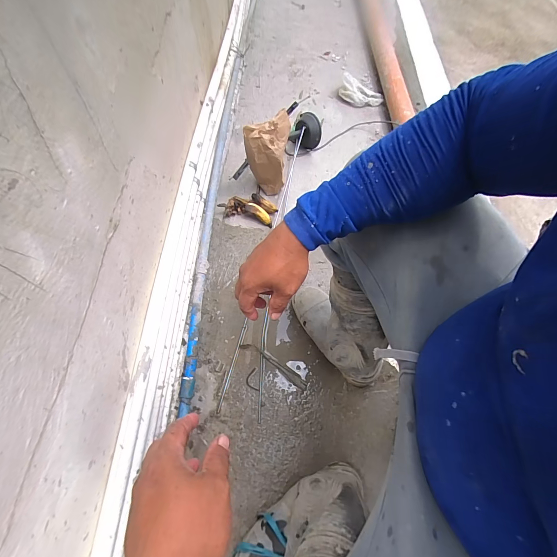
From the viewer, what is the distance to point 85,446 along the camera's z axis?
13.99 inches

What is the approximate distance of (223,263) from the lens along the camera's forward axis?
33.35 inches

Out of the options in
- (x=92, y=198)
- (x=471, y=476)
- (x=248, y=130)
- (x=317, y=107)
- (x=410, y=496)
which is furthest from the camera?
(x=317, y=107)

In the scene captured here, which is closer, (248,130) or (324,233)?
(324,233)

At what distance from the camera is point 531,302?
208mm

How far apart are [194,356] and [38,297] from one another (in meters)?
0.39

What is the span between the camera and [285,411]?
0.69 metres

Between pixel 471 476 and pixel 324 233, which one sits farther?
pixel 324 233

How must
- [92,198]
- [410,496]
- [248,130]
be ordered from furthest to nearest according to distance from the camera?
[248,130] > [92,198] > [410,496]

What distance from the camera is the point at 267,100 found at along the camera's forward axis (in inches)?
44.72

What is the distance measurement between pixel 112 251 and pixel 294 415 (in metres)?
0.54

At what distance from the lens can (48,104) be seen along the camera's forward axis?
9.84 inches

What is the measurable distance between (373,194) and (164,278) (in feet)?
1.30

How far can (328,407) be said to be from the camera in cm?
70.6

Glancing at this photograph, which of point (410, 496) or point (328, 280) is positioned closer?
point (410, 496)

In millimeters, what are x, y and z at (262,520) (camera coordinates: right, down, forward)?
(-31, 469, 566)

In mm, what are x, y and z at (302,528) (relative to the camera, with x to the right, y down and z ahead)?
(40, 415, 485)

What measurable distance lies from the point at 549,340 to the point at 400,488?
0.22 meters

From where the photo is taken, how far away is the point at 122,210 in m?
0.41

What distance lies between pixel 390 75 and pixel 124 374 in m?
1.42

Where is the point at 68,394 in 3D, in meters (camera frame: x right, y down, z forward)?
(-0.228, 0.126, 0.318)

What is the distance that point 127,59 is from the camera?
14.77 inches

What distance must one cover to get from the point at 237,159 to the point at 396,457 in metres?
0.97
